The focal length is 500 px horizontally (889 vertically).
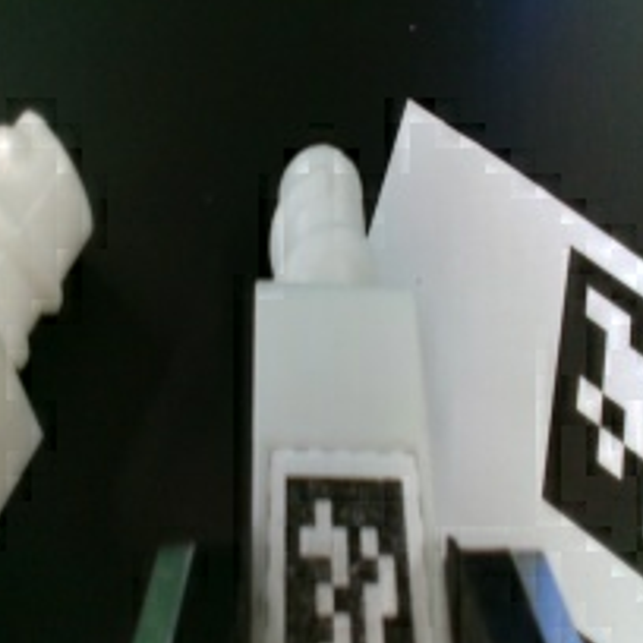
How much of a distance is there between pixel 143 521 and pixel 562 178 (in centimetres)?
13.1

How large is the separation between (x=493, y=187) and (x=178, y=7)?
0.10m

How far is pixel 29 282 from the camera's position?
0.10m

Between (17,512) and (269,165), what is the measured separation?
3.08 inches

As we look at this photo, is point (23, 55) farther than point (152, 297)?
Yes

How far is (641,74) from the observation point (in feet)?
0.58

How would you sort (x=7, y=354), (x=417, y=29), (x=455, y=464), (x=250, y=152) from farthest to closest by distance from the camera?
1. (x=417, y=29)
2. (x=250, y=152)
3. (x=455, y=464)
4. (x=7, y=354)

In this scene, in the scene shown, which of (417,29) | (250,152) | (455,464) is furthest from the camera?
(417,29)

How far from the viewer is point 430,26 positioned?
17.0 centimetres

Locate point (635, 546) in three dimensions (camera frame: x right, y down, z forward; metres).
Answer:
(0.073, 0.030, 0.118)

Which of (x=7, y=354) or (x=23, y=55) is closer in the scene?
(x=7, y=354)

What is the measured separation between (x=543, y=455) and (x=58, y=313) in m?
0.12

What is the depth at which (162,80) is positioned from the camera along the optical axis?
0.486 ft

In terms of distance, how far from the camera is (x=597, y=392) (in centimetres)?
13.0

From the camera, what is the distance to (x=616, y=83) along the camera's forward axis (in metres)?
0.17

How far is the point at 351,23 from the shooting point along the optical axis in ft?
0.55

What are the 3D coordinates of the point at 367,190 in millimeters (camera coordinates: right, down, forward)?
(13, -21, 143)

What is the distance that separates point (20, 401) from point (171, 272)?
0.127 feet

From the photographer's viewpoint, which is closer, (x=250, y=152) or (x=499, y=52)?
(x=250, y=152)

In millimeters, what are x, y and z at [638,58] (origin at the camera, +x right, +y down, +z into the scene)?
(112, -53, 178)

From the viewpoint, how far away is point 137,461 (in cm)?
11.0

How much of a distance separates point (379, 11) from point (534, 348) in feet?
0.27

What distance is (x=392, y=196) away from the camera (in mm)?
144
